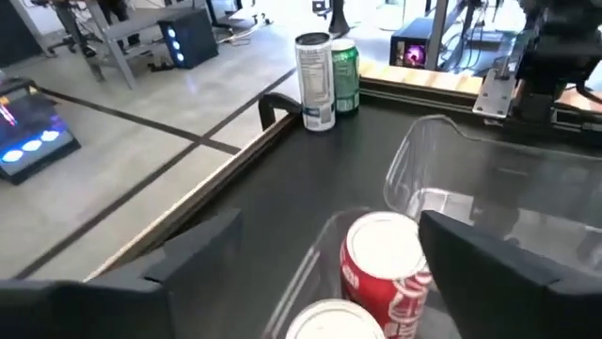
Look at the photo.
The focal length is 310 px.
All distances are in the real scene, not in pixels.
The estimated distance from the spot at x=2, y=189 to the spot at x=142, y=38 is 2.40 m.
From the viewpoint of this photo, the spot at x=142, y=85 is 3.05 m away.
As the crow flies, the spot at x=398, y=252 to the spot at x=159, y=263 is 0.17 m.
